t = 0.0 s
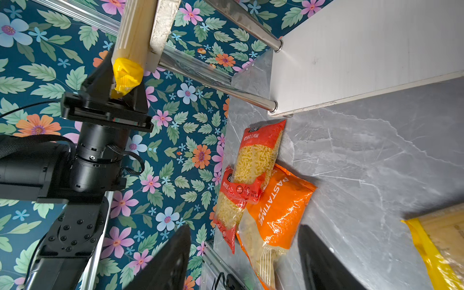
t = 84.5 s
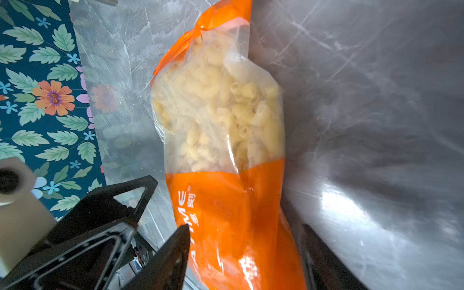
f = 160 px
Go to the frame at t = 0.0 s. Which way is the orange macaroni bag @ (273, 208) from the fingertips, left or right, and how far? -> Right 7.5 cm.
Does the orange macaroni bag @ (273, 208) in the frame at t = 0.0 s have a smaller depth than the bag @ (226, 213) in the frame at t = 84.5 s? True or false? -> False.
